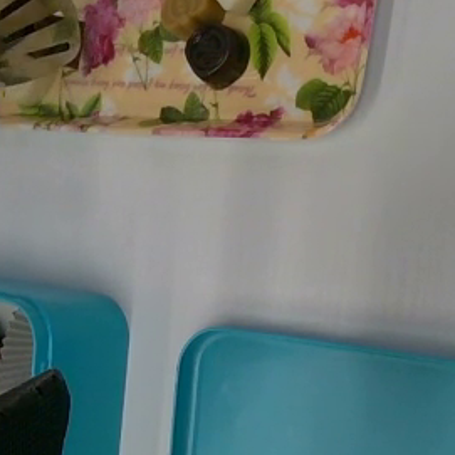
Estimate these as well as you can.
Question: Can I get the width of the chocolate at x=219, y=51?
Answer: 3 cm

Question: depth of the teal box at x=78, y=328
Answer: 31 cm

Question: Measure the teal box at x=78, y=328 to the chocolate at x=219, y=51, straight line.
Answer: 14 cm

